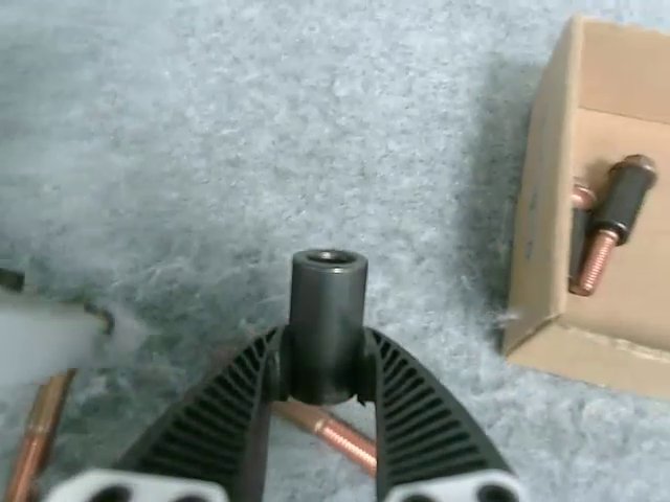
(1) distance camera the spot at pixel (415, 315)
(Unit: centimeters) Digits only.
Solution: 19.1
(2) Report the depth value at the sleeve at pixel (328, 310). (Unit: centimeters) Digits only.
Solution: 11.0
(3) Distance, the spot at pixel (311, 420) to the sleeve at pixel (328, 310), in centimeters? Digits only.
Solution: 7.2
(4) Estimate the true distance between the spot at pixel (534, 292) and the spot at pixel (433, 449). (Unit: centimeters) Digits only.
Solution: 9.4
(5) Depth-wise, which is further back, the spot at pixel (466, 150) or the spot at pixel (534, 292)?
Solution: spot at pixel (466, 150)
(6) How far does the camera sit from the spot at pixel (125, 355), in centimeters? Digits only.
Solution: 18.1
